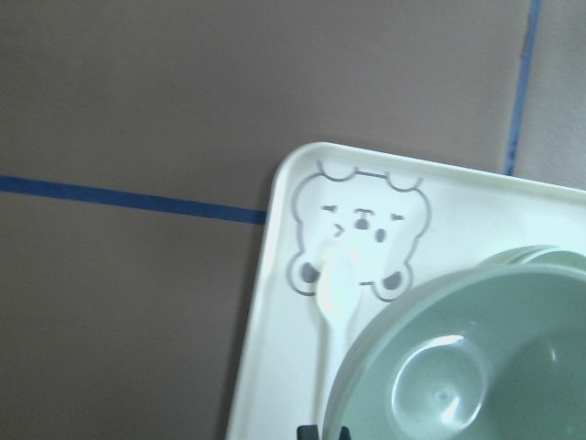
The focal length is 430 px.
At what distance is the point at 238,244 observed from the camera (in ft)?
0.985

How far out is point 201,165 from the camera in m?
0.292

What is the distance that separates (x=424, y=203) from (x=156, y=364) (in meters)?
0.231

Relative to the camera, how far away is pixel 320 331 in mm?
317

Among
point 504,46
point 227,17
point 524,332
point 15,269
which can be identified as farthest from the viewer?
point 504,46

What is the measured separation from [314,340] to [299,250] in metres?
0.068

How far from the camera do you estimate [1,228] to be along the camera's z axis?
0.859 ft

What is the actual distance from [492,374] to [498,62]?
268 millimetres

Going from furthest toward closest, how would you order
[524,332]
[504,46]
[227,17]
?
[504,46]
[227,17]
[524,332]

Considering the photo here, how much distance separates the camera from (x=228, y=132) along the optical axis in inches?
11.62

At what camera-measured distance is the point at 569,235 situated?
0.378m

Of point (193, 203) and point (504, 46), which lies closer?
point (193, 203)

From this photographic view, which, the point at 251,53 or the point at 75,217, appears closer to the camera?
the point at 75,217

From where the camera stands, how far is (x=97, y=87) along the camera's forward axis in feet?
0.894

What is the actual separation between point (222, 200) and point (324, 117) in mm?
96

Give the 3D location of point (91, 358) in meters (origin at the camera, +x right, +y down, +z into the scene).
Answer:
(-0.134, 0.090, 0.281)

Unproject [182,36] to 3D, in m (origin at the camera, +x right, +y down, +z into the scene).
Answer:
(-0.074, -0.124, 0.284)

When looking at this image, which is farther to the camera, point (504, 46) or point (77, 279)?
point (504, 46)

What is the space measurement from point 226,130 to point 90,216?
0.347 feet

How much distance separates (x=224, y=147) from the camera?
29.5 centimetres

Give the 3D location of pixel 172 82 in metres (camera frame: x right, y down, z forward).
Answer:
(-0.081, -0.094, 0.284)

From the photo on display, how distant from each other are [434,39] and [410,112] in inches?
2.40

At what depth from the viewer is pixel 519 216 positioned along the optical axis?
36.2 cm
